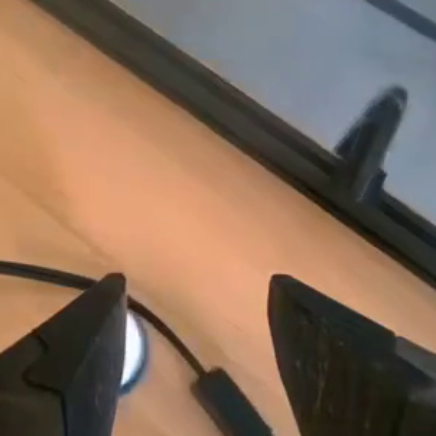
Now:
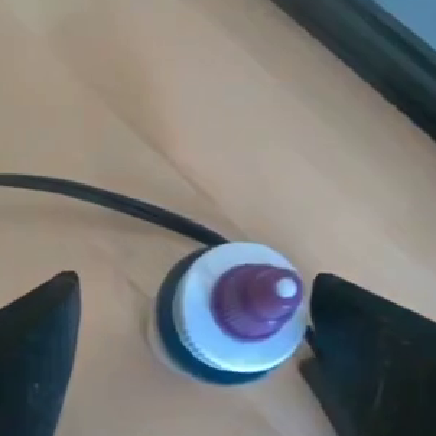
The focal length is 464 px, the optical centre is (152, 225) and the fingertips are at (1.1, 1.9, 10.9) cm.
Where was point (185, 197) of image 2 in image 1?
[92, 260]
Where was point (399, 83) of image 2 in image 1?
[259, 147]
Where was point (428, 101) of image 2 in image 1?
[279, 158]
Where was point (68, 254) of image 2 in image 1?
out of view
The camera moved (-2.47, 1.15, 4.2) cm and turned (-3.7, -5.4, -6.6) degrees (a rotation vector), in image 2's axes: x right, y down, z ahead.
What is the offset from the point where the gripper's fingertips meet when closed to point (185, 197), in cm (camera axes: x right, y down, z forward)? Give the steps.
Same point in image 1: (92, 260)
Lens distortion: small
With the camera's turn undone = (92, 260) rotated by (3.7, 5.4, 6.6) degrees = (134, 225)
Disparity in x = 134 - 185 = -51 px
Pixels from centre = 134 - 152 = -18 px
Depth = (focal length * move right - pixels from centre * move ahead) / disparity = (464 * (-2.47) - (-18) * 4.2) / (-51) = (-1146.08 - (-75.6)) / (-51) = -1070.48 / (-51) = 21.0 cm
Right of the camera = (x - centre x) * depth / focal length = (185 - 152) * 21.0 / 464 = 1.5 cm
Down from the camera = (y - centre y) * depth / focal length = (197 - 225) * 21.0 / 464 = -1.3 cm
From the fingertips = (right, down, depth) - fingertips = (1.5, -1.3, 21.0) - (1.1, 1.9, 10.9) = (0.4, -3.2, 10.1) cm
Is that point where the fingertips would close? no
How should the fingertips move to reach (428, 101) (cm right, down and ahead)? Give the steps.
Same point in image 1: (279, 158)
Lens distortion: small
With the camera's turn undone = (279, 158) rotated by (3.7, 5.4, 6.6) degrees = (338, 143)
Disparity in x = 338 - 428 = -90 px
Pixels from centre = 338 - 152 = 186 px
Depth = (focal length * move right - pixels from centre * move ahead) / disparity = (464 * (-2.47) - 186 * 4.2) / (-90) = (-1146.08 - 781.2) / (-90) = -1927.28 / (-90) = 21.4 cm
Right of the camera = (x - centre x) * depth / focal length = (428 - 152) * 21.4 / 464 = 12.7 cm
Down from the camera = (y - centre y) * depth / focal length = (101 - 225) * 21.4 / 464 = -5.7 cm
From the fingertips = (right, down, depth) - fingertips = (12.7, -5.7, 21.4) - (1.1, 1.9, 10.9) = (11.6, -7.6, 10.5) cm
Is that point where the fingertips would close? no
